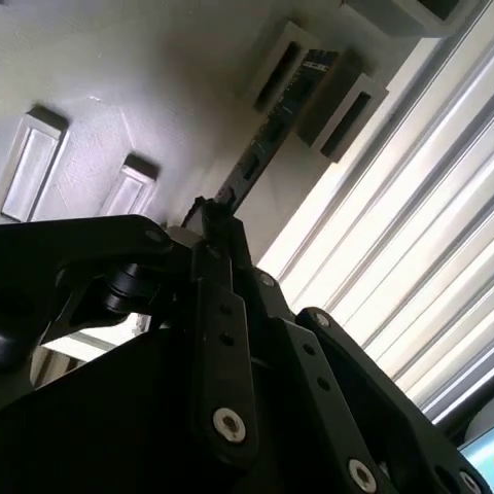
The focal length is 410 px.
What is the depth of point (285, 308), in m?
0.113
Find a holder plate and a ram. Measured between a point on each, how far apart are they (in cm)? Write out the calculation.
Holder plate: pixel (78, 82), depth: about 17.8 cm
Ram: pixel (269, 135), depth: about 15.2 cm
Gap in the image plane: about 8.5 cm
Depth gap = 17.8 - 15.2 = 2.6 cm
Total distance = sqrt(gap in the image plane^2 + depth gap^2) = sqrt(8.5^2 + 2.6^2) = 8.9 cm
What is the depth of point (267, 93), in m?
0.168
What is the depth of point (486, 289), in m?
0.249
